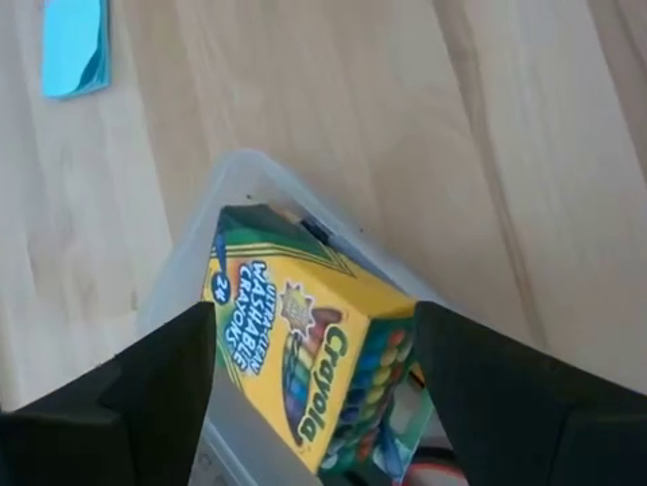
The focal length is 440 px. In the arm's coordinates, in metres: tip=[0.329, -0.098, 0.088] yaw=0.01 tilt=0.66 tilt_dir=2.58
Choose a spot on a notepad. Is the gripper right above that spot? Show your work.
Notepad: at (77, 72)
Going straight down, the gripper lands at: (384, 301)
Gap right in the picture ~ -0.251 m
Gap up in the picture ~ 0.149 m
Picture right, in the arm's axes = (cos(yaw), sin(yaw)) = (cos(0.01), sin(0.01)) = (1.000, 0.010)
Picture up, in the arm's axes = (-sin(yaw), cos(yaw)) = (-0.010, 1.000)
Move = gap right * picture right + gap up * picture up = -0.251 * (1.000, 0.010) + 0.149 * (-0.010, 1.000) = (-0.252, 0.146) m
Target = tip + move = (0.329, -0.098) + (-0.252, 0.146) = (0.077, 0.048) m
Distance to move = sqrt((-0.252)**2 + 0.146**2) = 0.291 m
Lined up (within 0.02 m)? 0.291 >= 0.02, so no
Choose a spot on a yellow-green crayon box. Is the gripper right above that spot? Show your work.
Yellow-green crayon box: at (302, 304)
Going straight down, the gripper lands at: (384, 301)
Gap right in the picture ~ -0.032 m
Gap up in the picture ~ -0.003 m
Picture right, in the arm's axes = (cos(yaw), sin(yaw)) = (cos(0.01), sin(0.01)) = (1.000, 0.010)
Picture up, in the arm's axes = (-sin(yaw), cos(yaw)) = (-0.010, 1.000)
Move = gap right * picture right + gap up * picture up = -0.032 * (1.000, 0.010) + (-0.003) * (-0.010, 1.000) = (-0.032, -0.003) m
Target = tip + move = (0.329, -0.098) + (-0.032, -0.003) = (0.297, -0.101) m
Distance to move = sqrt((-0.032)**2 + (-0.003)**2) = 0.032 m
Lined up (within 0.02 m)? 0.032 >= 0.02, so no
